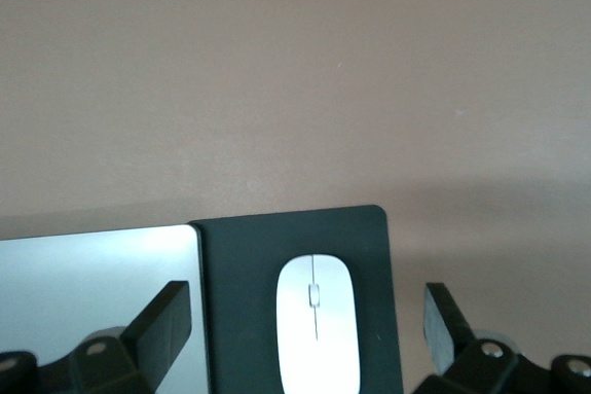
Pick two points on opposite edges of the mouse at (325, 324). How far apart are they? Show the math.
Actual size ≈ 6.0 cm
Edge pixels: (276, 328), (355, 323)
Size in the image = √((355 - 276)² + (328 - 323)²) = 79 px
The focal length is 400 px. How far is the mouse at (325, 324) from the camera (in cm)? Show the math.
Distance = focal length · actual size / size in the image = 400 · 6.0 / 79 = 30.4 cm
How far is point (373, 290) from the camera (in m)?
0.308
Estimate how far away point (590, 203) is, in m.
0.307
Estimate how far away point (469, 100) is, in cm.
31.8
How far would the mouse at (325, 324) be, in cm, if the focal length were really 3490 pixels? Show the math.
Distance = focal length · actual size / size in the image = 3490 · 6.0 / 79 = 265.1 cm
